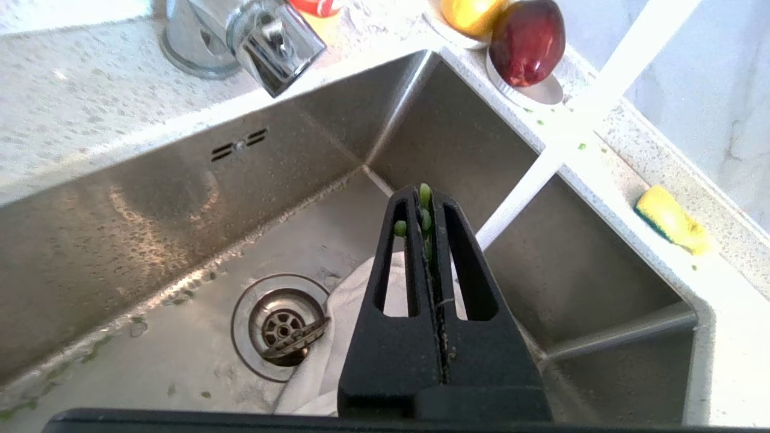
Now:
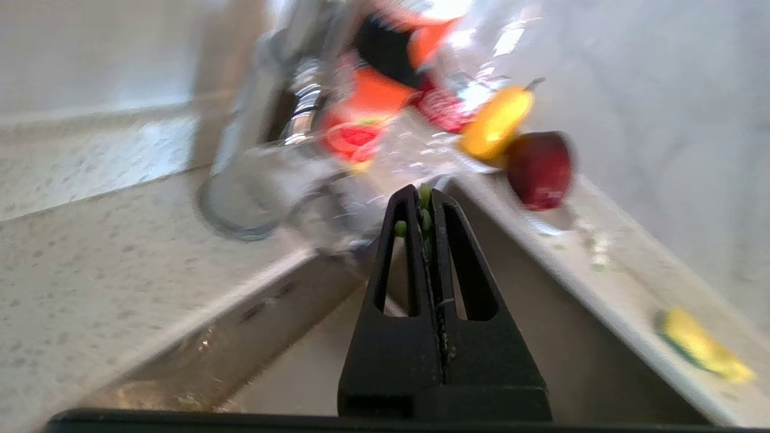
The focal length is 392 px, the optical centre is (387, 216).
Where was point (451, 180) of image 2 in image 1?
[432, 55]
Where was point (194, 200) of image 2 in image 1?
[161, 40]
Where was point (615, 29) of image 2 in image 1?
out of view
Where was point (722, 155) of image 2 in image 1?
[728, 16]
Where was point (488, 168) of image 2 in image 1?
[473, 43]
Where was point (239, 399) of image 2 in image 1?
[237, 250]
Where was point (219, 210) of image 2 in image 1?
[179, 45]
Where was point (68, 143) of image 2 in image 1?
out of view
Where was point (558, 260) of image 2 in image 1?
[537, 134]
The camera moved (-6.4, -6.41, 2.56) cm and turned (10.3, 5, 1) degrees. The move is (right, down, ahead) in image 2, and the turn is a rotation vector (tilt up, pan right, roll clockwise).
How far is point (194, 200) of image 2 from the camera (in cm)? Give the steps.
In image 1: (161, 40)
Lens distortion: small
With the camera's turn undone = (161, 40) rotated by (-10.3, -5, -1) degrees = (126, 116)
Shift in y = 116 − 200 = -84 px
Pixels from centre = 116 − 216 = -100 px
Depth = (focal length × move down − pixels from centre × move ahead) / shift = (392 × (-6.41) − (-100) × 2.56) / (-84) = (-2512.72 − (-256)) / (-84) = -2256.72 / (-84) = 26.9 cm
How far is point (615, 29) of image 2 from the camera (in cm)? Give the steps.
In image 1: out of view, so can't triangulate
Depth ≈ 43.7 cm
